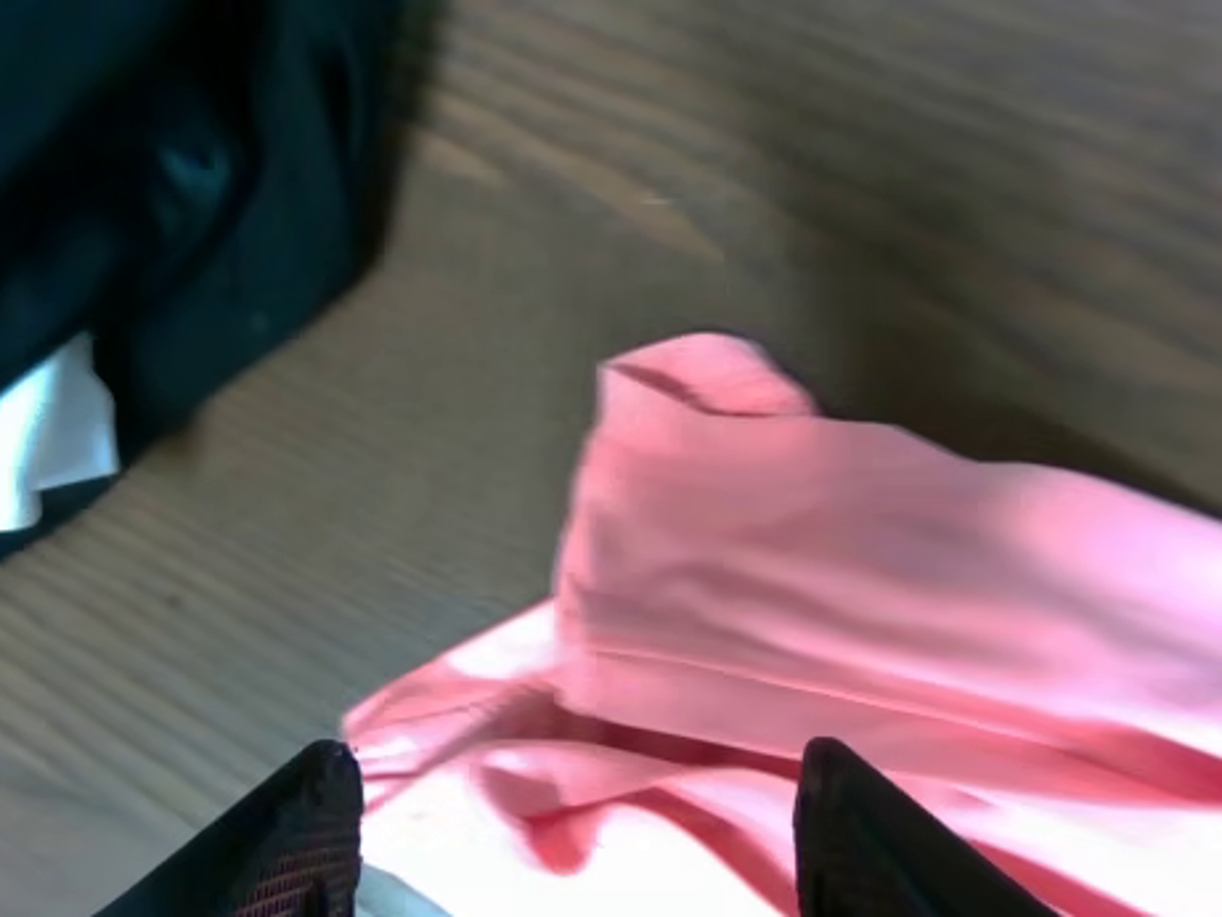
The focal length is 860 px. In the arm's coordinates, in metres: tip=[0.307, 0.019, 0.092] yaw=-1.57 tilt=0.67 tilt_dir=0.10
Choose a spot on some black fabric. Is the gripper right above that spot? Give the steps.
Black fabric: pixel (19, 173)
Where the gripper would land: (592, 724)
Error right in the picture ≈ -0.093 m
Error up in the picture ≈ 0.093 m
Picture right, in the arm's axes = (cos(yaw), sin(yaw)) = (cos(-1.57), sin(-1.57)) = (0.001, -1.000)
Picture up, in the arm's axes = (-sin(yaw), cos(yaw)) = (1.000, 0.001)
Move = error right × picture right + error up × picture up = -0.093 × (0.001, -1.000) + 0.093 × (1.000, 0.001) = (0.093, 0.093) m
Goal = tip + move = (0.307, 0.019) + (0.093, 0.093) = (0.400, 0.112) m
Length of the move = √(0.093² + 0.093²) = 0.132 m
Lined up (within 0.02 m)? 0.132 ≥ 0.02, so no
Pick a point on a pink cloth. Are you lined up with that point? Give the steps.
Pink cloth: pixel (1104, 674)
Where the gripper would land: (592, 724)
Error right in the picture ≈ 0.109 m
Error up in the picture ≈ 0.011 m
Picture right, in the arm's axes = (cos(yaw), sin(yaw)) = (cos(-1.57), sin(-1.57)) = (0.001, -1.000)
Picture up, in the arm's axes = (-sin(yaw), cos(yaw)) = (1.000, 0.001)
Move = error right × picture right + error up × picture up = 0.109 × (0.001, -1.000) + 0.011 × (1.000, 0.001) = (0.011, -0.109) m
Goal = tip + move = (0.307, 0.019) + (0.011, -0.109) = (0.318, -0.090) m
Length of the move = √(0.011² + (-0.109)²) = 0.110 m
Lined up (within 0.02 m)? 0.110 ≥ 0.02, so no
